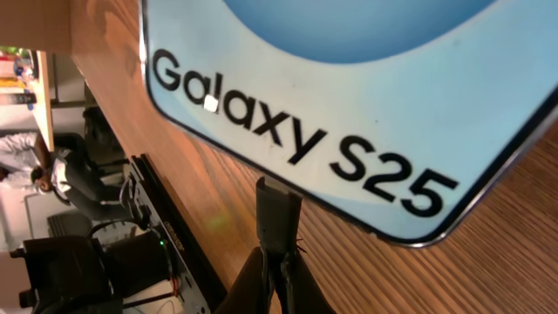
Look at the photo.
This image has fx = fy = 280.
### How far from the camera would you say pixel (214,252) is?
around 32.4 cm

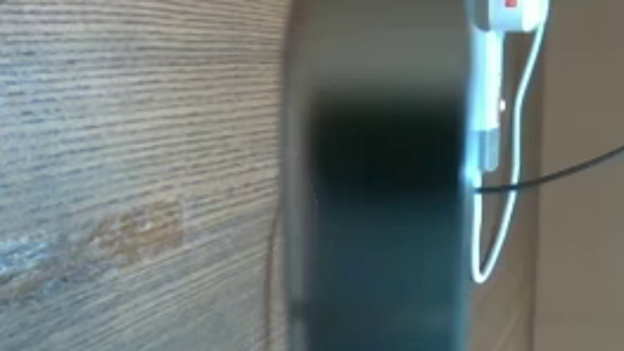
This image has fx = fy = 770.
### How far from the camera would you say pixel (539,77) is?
around 90.3 cm

